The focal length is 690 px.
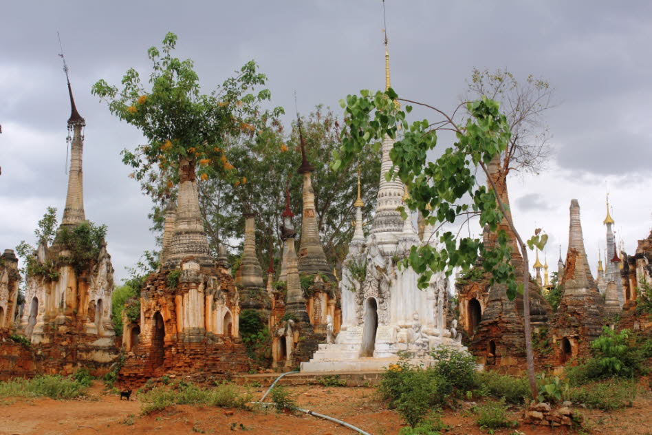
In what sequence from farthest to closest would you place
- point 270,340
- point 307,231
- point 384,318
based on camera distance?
point 307,231 > point 270,340 > point 384,318

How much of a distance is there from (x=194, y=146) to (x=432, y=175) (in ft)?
43.6

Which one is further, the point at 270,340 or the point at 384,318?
the point at 270,340

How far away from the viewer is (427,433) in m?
10.1

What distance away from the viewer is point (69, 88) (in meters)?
25.5

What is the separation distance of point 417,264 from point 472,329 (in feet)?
58.7

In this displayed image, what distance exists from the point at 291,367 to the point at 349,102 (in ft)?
46.6

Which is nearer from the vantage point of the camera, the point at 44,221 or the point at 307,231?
the point at 44,221

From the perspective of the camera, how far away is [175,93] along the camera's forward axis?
20.9 m

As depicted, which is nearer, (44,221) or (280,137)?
(44,221)

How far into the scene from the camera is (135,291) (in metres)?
24.8

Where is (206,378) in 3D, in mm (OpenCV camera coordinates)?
(-3150, 4239, 18297)

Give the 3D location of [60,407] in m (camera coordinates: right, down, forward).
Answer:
(-5.54, 3.96, 14.49)

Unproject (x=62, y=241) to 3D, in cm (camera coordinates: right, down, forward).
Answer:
(-889, 80, 2342)

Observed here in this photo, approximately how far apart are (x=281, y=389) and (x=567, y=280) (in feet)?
35.3

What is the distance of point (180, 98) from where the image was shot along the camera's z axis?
21.0m

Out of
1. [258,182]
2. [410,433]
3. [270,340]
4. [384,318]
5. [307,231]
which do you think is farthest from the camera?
[258,182]

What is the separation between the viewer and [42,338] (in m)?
22.1

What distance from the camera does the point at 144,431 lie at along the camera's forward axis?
10789 millimetres

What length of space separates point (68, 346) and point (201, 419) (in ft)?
41.5

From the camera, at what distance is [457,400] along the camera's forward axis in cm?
1316

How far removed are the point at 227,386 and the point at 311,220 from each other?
17.1m

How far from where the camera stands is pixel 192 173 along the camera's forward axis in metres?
21.1
